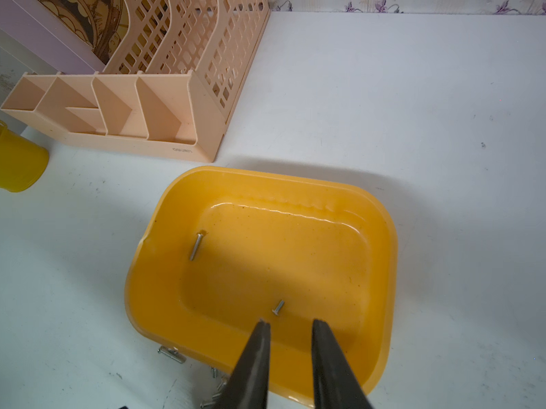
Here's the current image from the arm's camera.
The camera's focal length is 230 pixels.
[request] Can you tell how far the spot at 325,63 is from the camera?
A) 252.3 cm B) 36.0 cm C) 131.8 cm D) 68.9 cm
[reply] B) 36.0 cm
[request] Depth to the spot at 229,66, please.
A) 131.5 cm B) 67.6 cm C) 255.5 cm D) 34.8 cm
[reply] D) 34.8 cm
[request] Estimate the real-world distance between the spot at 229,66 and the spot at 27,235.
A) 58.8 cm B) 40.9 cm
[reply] B) 40.9 cm
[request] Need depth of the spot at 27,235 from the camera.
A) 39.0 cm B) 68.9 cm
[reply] A) 39.0 cm
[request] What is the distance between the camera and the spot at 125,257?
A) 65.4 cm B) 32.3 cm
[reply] B) 32.3 cm
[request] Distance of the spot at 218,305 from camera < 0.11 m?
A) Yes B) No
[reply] B) No
